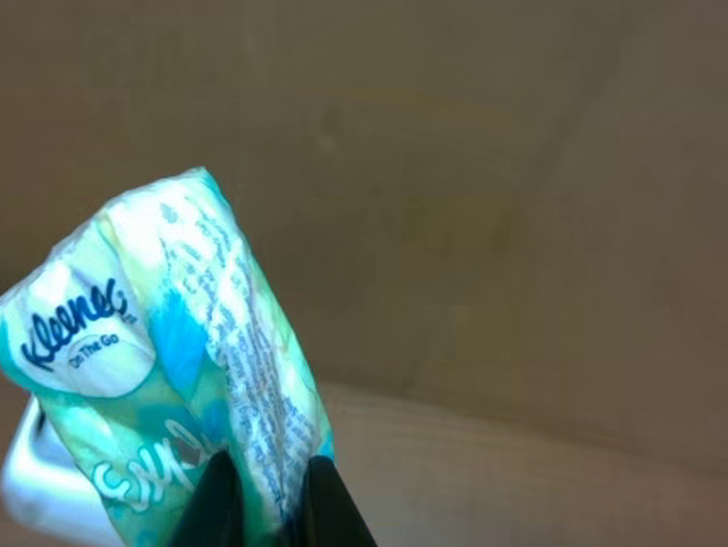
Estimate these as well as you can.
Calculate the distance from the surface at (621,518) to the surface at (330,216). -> 301mm.
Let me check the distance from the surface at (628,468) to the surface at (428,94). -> 337mm.
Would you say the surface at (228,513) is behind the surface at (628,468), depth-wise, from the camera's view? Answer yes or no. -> No.
